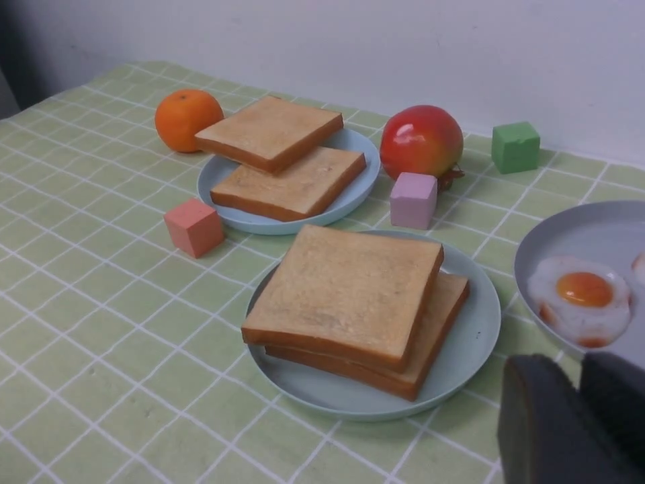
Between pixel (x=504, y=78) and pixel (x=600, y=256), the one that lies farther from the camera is pixel (x=504, y=78).
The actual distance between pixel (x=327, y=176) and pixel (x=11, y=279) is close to 31cm.
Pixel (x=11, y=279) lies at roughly 56cm from the camera.
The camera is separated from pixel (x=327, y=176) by 60cm.
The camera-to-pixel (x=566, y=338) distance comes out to 42cm.
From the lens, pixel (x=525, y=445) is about 9cm away.
